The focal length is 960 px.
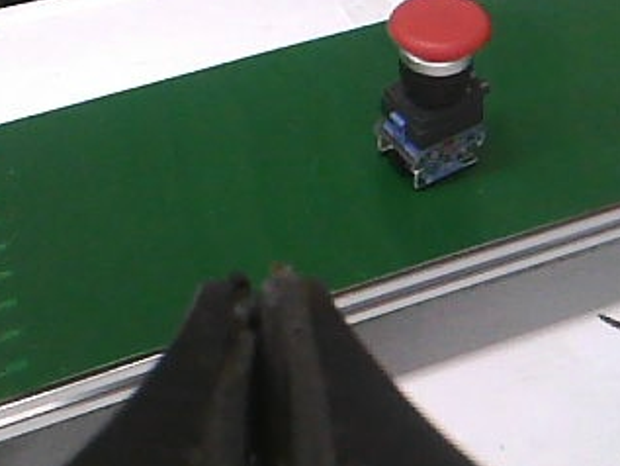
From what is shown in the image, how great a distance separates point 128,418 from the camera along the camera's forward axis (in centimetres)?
8.7

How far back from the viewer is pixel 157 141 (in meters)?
0.426

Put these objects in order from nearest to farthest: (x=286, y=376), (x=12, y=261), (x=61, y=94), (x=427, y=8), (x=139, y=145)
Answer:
(x=286, y=376) < (x=427, y=8) < (x=12, y=261) < (x=139, y=145) < (x=61, y=94)

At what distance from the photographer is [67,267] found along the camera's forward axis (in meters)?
0.382

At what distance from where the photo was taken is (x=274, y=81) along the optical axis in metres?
0.449

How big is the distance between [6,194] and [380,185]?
160 millimetres

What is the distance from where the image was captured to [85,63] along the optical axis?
56.8cm

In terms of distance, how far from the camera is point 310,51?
46.3cm

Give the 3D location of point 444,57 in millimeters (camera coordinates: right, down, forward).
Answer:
(49, -64, 347)

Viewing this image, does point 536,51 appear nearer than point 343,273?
No

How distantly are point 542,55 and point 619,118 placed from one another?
51 mm

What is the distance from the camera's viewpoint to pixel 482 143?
0.416 meters

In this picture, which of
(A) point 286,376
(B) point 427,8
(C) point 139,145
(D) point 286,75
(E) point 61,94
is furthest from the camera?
(E) point 61,94

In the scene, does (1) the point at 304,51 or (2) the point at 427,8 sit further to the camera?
(1) the point at 304,51

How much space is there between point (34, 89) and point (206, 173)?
194mm

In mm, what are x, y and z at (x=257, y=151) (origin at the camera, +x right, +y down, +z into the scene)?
(-23, -35, 419)

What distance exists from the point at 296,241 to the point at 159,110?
103 millimetres

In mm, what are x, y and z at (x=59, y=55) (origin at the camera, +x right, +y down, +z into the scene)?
(-154, -108, 575)

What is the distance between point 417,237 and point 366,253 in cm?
2.2

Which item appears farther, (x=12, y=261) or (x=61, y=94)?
(x=61, y=94)

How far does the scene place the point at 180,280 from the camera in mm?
375

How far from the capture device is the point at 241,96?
443 millimetres

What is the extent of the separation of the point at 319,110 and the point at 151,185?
0.279 ft
